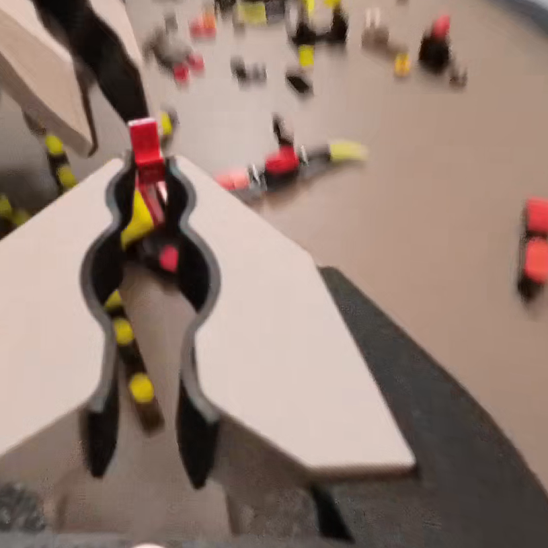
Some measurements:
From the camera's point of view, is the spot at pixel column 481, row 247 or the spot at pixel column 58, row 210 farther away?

The spot at pixel column 481, row 247.

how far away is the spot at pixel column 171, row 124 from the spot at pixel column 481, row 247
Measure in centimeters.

Just about 15.1 cm.

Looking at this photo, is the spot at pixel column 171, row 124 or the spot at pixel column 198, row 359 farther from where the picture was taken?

The spot at pixel column 171, row 124 is the farther one.

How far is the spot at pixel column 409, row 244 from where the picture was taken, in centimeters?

The spot at pixel column 409, row 244 sits about 24.0 cm away.

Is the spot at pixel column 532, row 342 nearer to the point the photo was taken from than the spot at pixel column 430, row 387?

no

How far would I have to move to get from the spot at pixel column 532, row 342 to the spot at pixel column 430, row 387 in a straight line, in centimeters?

roughly 15.4 cm

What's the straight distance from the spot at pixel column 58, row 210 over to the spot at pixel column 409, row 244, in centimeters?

Looks like 16.8 cm.

